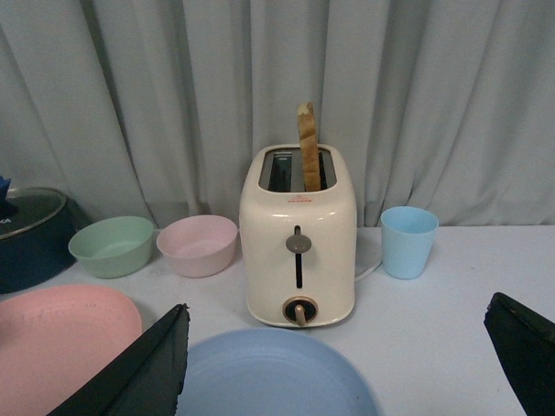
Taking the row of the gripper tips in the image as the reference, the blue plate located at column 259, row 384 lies below it.
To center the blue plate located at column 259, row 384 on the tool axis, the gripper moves 42 mm left and 249 mm down.
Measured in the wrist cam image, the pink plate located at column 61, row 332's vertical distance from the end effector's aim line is 255 mm down.
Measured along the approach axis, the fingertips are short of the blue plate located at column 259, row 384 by 158 mm.
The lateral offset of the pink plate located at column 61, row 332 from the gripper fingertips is 283 mm left.
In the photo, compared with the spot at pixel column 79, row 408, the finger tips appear higher.
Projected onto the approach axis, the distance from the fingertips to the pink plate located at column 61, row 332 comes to 229 mm.
